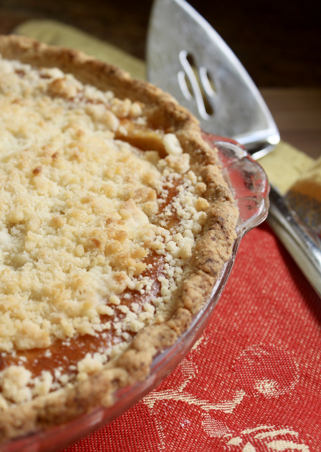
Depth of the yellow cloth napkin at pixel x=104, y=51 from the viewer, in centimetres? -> About 57.2 cm
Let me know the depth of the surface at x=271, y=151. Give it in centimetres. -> About 49.7 cm
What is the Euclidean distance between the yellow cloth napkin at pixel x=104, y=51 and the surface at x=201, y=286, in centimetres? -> About 30.5 cm
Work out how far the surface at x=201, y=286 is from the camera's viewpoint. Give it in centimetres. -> About 33.7 cm
